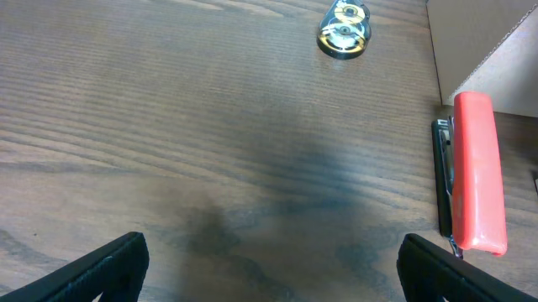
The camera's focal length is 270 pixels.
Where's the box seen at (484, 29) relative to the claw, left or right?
Right
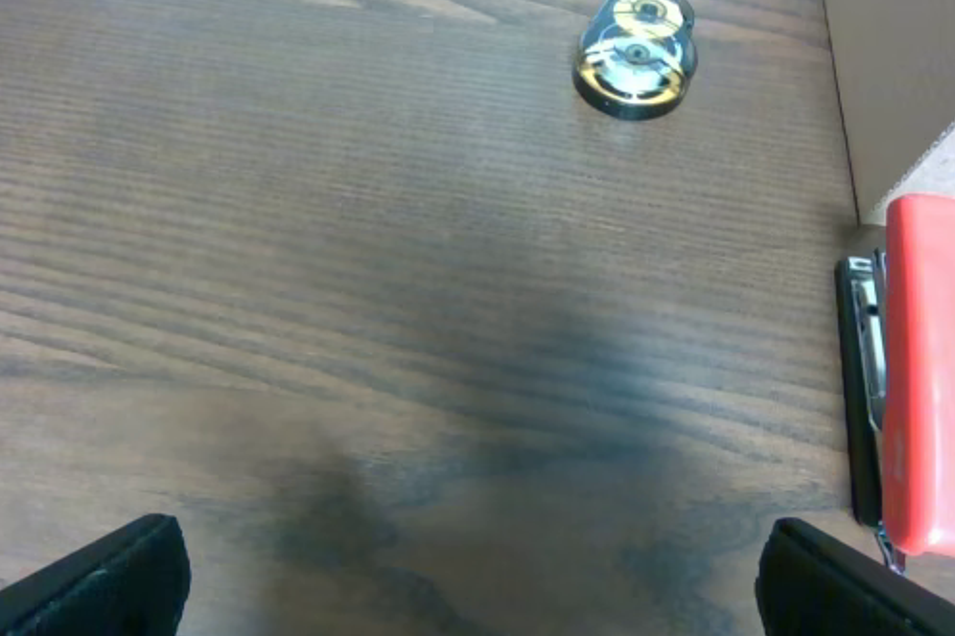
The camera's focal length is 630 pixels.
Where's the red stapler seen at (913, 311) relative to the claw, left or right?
Right
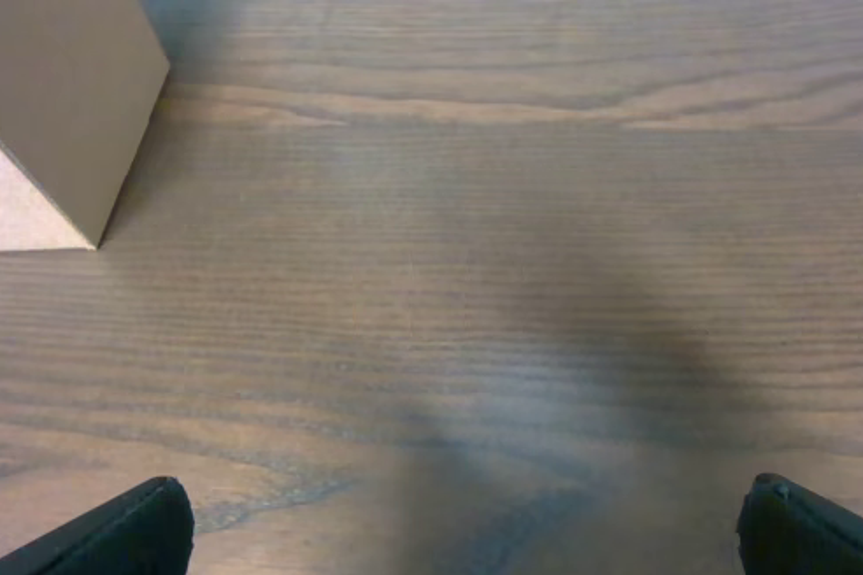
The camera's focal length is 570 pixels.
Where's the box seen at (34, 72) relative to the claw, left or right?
Left
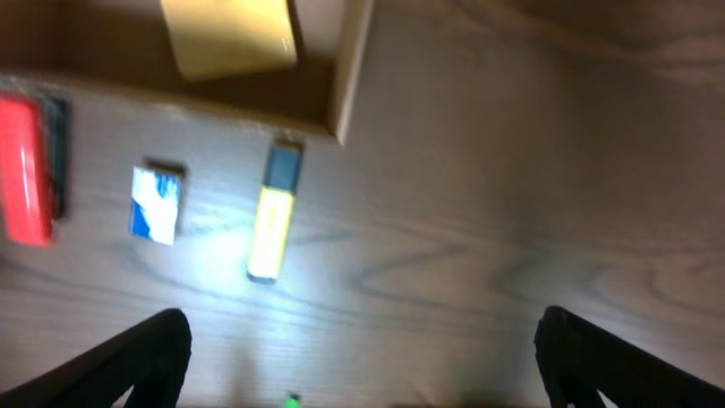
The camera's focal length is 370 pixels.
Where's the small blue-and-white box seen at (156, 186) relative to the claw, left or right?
Left
